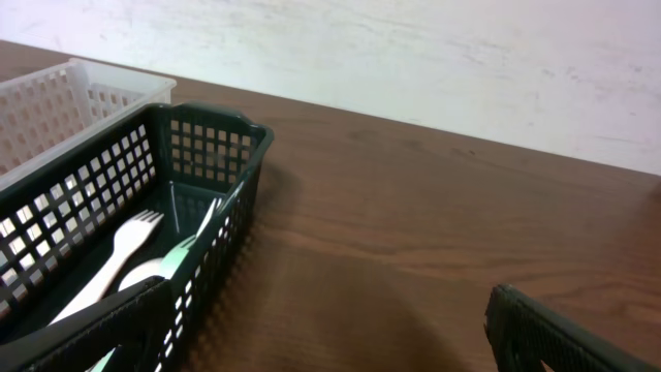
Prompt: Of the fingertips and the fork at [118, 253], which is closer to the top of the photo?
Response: the fork at [118, 253]

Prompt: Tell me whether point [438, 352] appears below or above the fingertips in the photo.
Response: below

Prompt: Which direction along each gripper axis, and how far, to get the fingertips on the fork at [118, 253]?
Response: 16.8 cm left, then 9.0 cm down, then 14.6 cm forward

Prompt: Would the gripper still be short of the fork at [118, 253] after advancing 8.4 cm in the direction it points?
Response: yes

